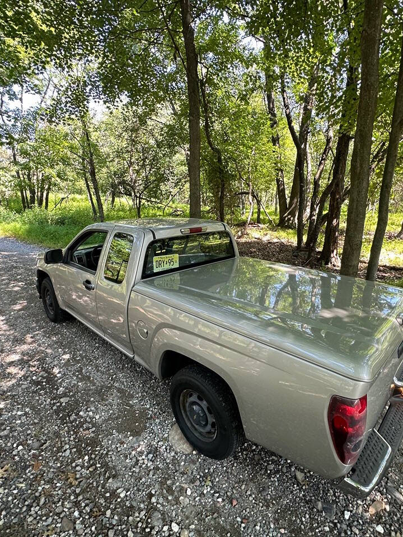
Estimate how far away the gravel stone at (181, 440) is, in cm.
245.1
